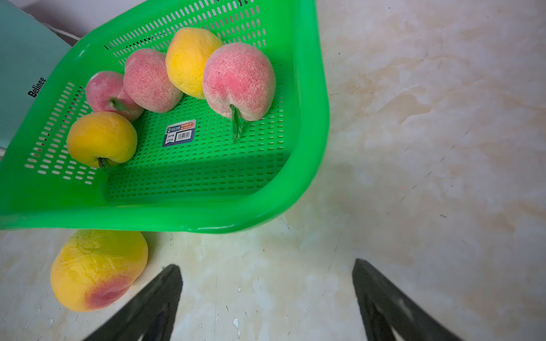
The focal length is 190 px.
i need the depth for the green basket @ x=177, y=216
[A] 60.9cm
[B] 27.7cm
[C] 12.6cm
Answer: [C]
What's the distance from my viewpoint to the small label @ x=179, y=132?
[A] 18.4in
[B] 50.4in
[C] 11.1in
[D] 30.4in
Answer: [C]
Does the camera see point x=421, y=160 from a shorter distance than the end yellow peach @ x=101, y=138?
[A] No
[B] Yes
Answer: [B]
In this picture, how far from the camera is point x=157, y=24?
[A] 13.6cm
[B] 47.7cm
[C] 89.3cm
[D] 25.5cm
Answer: [D]
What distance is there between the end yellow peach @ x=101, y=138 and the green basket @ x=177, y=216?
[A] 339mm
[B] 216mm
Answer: [B]
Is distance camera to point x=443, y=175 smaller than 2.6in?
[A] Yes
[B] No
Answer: [B]
